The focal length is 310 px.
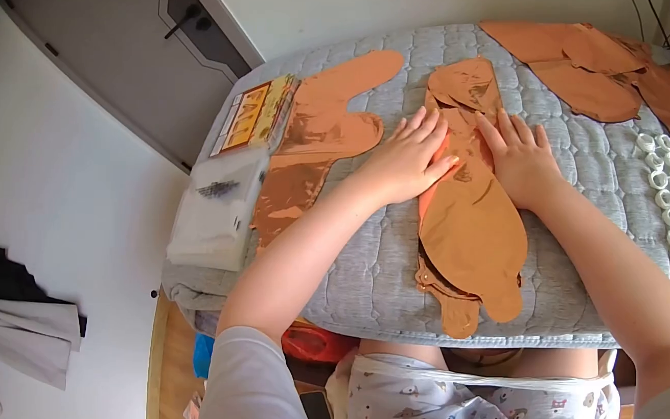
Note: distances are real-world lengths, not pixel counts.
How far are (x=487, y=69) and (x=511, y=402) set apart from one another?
595mm

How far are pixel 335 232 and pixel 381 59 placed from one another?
39.5cm

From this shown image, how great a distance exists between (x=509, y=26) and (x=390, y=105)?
1.069 feet

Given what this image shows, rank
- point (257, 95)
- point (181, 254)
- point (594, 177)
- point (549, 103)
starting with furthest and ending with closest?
point (257, 95), point (181, 254), point (549, 103), point (594, 177)

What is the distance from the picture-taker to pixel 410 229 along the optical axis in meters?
0.388

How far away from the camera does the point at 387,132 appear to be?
47.4 cm

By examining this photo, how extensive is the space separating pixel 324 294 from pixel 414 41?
517mm

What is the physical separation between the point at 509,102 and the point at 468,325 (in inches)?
13.47

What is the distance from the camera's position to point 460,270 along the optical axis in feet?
1.051

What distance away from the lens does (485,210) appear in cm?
33.7

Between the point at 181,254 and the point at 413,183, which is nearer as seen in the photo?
the point at 413,183

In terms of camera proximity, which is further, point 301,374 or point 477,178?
point 301,374

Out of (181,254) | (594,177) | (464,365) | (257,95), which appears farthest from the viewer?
(464,365)

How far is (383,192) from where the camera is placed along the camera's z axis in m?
0.381

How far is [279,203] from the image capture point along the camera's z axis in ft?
1.633

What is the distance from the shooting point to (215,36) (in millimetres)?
883

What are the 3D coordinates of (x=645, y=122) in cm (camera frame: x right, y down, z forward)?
(46.7, -16.8, 29.6)

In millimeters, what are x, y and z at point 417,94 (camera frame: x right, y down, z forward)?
(131, -199, 497)

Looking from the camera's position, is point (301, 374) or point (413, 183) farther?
point (301, 374)

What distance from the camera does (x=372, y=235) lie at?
16.00 inches

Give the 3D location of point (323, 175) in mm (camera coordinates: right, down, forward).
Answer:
(-18, -53, 488)

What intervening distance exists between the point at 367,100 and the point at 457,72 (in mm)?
164

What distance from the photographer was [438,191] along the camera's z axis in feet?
1.242
